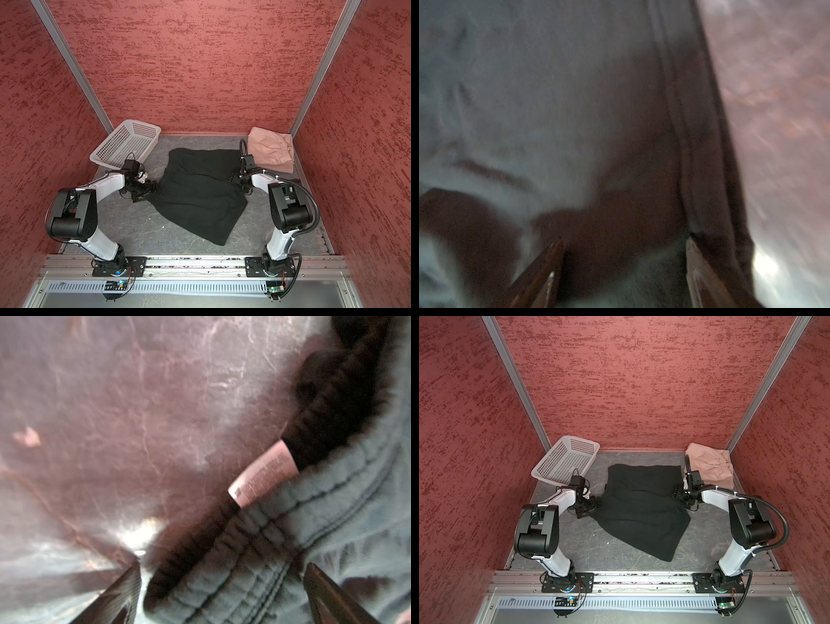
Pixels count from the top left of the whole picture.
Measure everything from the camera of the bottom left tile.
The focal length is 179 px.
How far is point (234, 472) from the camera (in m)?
0.10
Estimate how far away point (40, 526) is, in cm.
7.2
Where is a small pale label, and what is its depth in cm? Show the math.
Pixel: (263, 473)
Endpoints: (233, 499), (291, 454)
Size in pixels = √((291 - 233)² + (499 - 454)²) = 73 px
Real size ≈ 3.7 cm
Depth = focal length × real size / size in pixels = 179 × 3.7 / 73 = 9.1 cm
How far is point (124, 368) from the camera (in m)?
0.07
